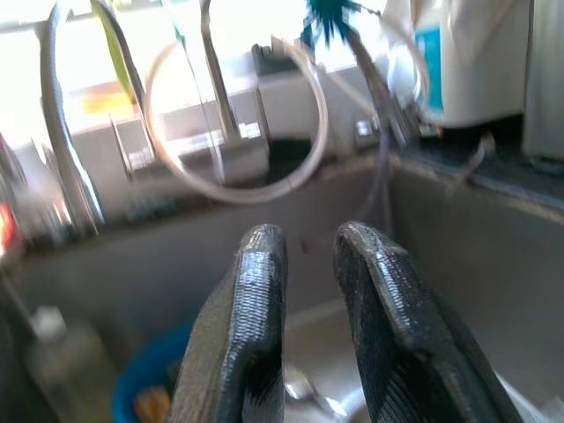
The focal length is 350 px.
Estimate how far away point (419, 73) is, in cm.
39.9
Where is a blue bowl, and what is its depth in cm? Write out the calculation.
Pixel: (145, 372)
Edge pixels: (133, 359), (165, 384)
Size in the image = √((165 - 133)² + (384 - 359)²) = 41 px
Physical size ≈ 5.5 cm
Distance = focal length × physical size / size in the image = 350 × 5.5 / 41 = 47.0 cm
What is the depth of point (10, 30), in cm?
42.6
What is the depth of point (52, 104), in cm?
25.7
